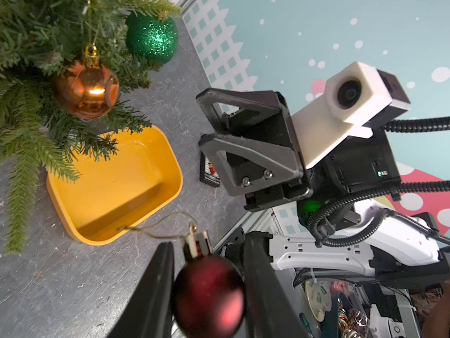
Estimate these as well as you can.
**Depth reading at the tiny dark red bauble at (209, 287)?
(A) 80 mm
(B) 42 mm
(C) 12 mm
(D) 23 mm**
A

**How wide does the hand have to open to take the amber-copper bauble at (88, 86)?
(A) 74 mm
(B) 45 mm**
B

